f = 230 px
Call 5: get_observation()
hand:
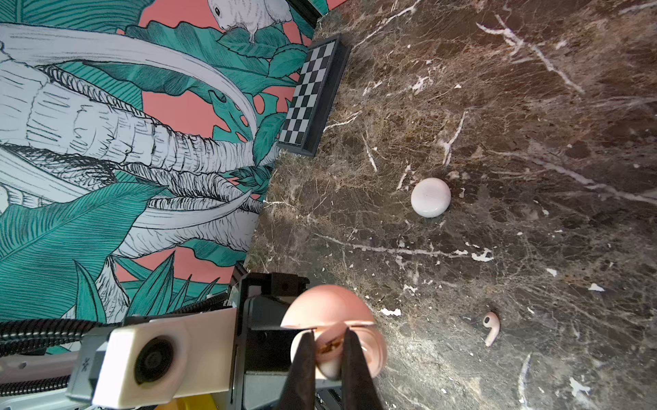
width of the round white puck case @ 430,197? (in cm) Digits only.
4.8
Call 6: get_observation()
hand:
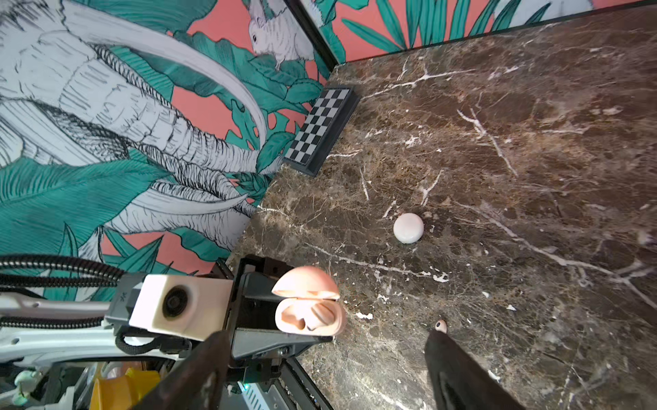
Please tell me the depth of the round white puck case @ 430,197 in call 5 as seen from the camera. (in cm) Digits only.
29.7
